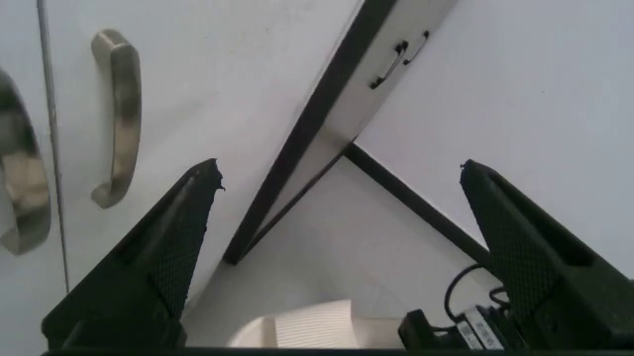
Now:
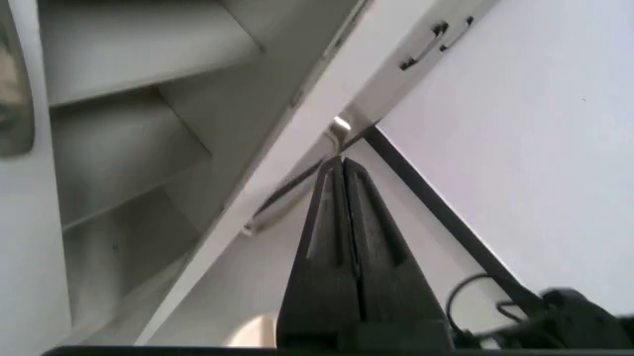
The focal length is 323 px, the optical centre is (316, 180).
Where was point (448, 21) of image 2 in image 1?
[406, 39]
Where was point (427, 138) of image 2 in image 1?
[406, 148]
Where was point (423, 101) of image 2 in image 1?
[396, 113]
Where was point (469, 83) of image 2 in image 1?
[436, 90]
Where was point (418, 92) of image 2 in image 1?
[390, 105]
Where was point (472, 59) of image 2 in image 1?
[434, 68]
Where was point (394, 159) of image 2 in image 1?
[378, 172]
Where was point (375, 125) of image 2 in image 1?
[354, 141]
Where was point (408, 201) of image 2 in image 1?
[398, 210]
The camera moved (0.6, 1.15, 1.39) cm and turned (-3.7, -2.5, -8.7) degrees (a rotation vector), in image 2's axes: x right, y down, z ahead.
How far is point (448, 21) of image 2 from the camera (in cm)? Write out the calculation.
Match in image 1: (406, 39)
Lens distortion: small
With the camera's turn undone = (406, 39) rotated by (3.7, 2.5, 8.7) degrees = (447, 28)
Shift in y = 28 − 21 = 7 px, too small to triangulate
Depth ≈ 76.4 cm
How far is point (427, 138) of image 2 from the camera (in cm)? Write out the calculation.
Match in image 1: (406, 148)
Lens distortion: small
With the camera's turn undone = (406, 148) rotated by (3.7, 2.5, 8.7) degrees = (428, 142)
Shift in y = 142 − 138 = 4 px, too small to triangulate
Depth ≈ 138.8 cm
